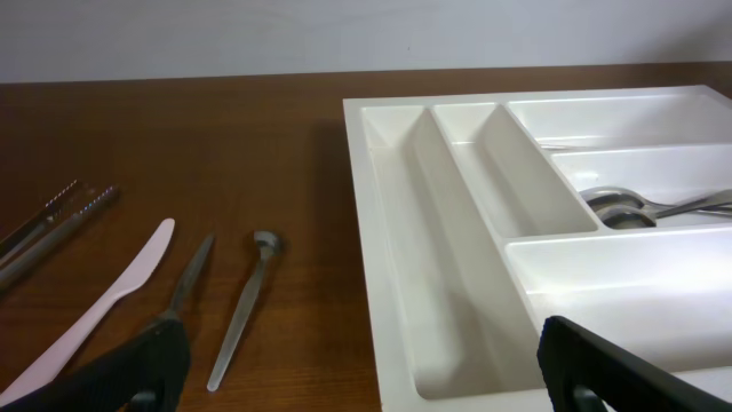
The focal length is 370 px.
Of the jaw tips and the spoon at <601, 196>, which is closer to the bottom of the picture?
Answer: The jaw tips
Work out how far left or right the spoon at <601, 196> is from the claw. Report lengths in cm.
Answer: Right 22 cm
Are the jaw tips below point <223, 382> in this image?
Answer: No
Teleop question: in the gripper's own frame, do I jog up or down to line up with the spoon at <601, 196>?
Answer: Down
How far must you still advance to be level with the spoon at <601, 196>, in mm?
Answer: ~248 mm
